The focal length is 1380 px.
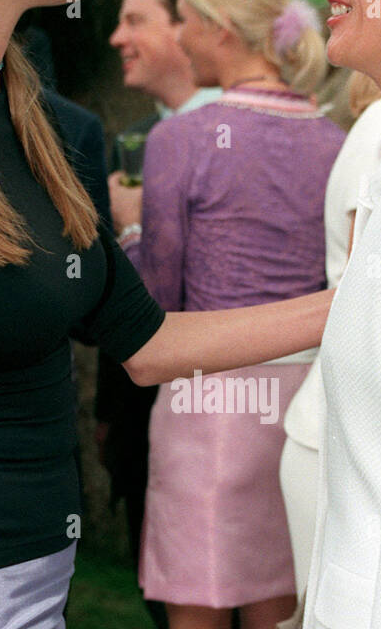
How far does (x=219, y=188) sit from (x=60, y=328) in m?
1.69

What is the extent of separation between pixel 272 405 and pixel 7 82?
164 cm

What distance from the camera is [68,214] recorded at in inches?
77.8

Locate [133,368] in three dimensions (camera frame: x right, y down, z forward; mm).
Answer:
(-99, 94, 2386)

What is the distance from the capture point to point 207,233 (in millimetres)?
3560

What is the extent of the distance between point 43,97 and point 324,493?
0.76 m

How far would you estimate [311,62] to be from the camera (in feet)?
12.2

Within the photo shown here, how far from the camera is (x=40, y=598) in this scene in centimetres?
190

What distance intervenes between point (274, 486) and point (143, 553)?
39 cm

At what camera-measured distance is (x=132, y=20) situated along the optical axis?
5225mm

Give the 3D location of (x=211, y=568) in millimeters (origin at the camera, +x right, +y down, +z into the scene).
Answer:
(53, 642, 3441)

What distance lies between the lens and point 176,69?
5117mm

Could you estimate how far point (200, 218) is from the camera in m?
3.57

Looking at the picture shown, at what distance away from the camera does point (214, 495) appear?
3491 millimetres

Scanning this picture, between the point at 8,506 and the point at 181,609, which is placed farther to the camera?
the point at 181,609

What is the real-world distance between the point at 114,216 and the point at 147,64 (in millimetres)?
1224

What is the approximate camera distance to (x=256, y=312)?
243cm

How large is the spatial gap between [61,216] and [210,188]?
1.58 m

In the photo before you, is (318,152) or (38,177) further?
(318,152)

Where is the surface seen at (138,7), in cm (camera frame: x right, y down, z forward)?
(-19, -113, 522)
